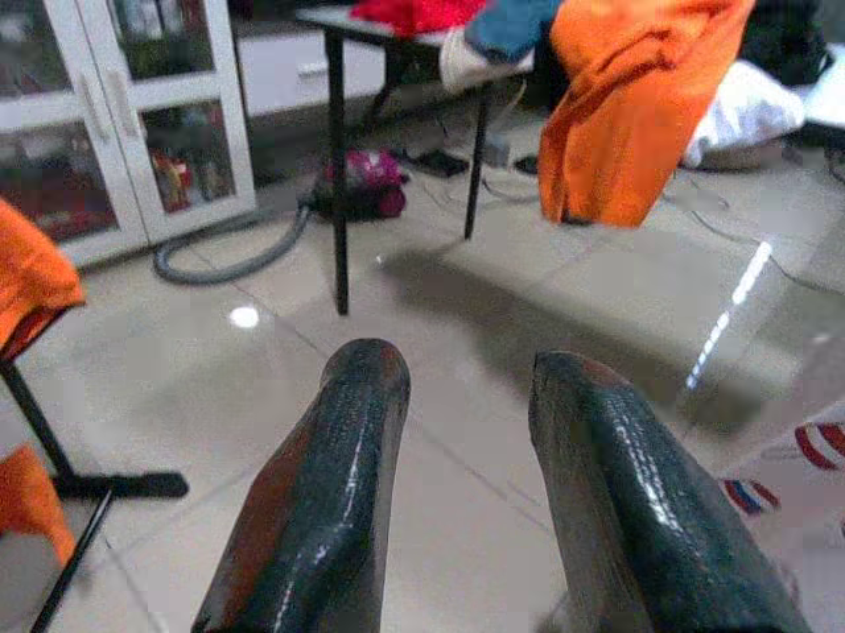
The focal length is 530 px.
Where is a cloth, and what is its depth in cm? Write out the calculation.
Location: (506, 32)
Edge pixels: (465, 31), (543, 31)
Apparent size = 543 - 465 = 78 px
Physical size ≈ 11.4 cm
Distance from the camera = focal length · physical size / apparent size = 530 · 11.4 / 78 = 77.5 cm
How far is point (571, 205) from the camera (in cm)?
74.5
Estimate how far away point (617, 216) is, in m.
0.69
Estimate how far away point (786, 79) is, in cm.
69.5
